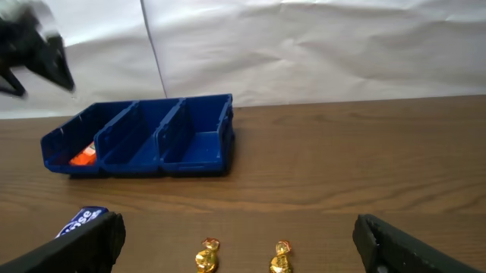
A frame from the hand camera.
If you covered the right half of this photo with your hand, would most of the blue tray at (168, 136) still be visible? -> yes
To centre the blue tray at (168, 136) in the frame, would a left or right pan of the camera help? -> left
